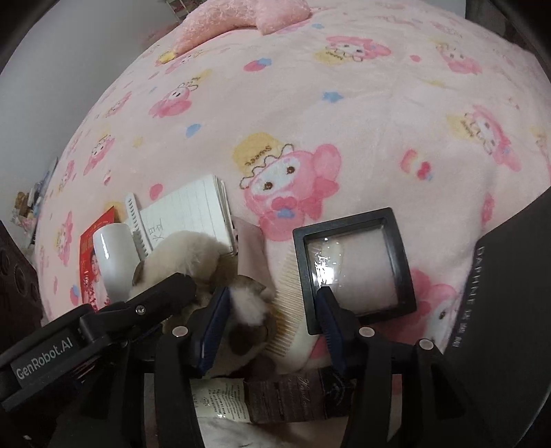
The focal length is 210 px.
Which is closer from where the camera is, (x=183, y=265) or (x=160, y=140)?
(x=183, y=265)

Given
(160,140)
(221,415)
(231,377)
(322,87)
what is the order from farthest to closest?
1. (160,140)
2. (322,87)
3. (231,377)
4. (221,415)

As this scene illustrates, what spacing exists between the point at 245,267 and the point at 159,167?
151mm

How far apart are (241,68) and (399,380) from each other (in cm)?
34.7

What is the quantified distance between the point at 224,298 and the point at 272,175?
10.2 cm

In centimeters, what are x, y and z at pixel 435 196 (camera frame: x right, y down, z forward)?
(11.6, -2.8, 11.6)

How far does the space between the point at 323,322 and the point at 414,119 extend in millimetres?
174

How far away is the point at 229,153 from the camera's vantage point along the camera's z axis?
17.8cm

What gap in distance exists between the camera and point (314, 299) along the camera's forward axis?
12.6 centimetres

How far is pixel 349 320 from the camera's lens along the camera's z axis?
0.274 feet

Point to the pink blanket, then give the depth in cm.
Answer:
(344, 86), 16.0 cm

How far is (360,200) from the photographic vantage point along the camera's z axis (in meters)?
0.135

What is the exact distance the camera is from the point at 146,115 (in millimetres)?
233

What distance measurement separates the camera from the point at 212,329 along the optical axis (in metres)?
0.079

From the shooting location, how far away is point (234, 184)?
171 mm

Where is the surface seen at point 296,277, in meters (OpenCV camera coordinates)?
(0.016, 0.028, 0.141)

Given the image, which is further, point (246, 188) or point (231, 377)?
point (246, 188)

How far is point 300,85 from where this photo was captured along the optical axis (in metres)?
0.175
